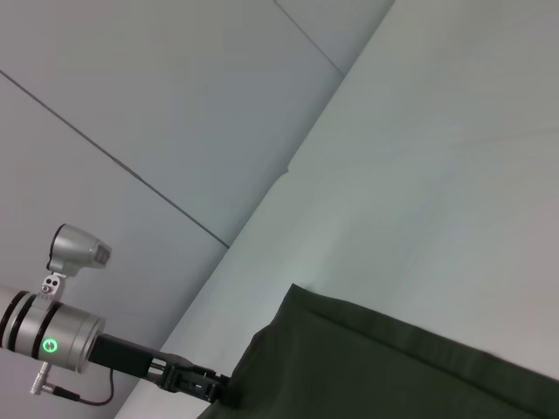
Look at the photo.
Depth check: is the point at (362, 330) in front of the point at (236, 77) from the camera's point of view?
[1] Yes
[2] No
[1] Yes
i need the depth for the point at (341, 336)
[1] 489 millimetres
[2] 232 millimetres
[1] 489 millimetres
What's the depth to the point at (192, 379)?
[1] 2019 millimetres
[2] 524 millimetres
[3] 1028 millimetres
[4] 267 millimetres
[2] 524 millimetres
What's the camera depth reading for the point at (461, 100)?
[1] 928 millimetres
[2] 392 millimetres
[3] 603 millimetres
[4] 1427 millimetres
[3] 603 millimetres
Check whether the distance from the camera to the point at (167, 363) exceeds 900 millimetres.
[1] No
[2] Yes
[1] No
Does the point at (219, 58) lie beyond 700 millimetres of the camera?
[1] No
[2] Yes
[2] Yes
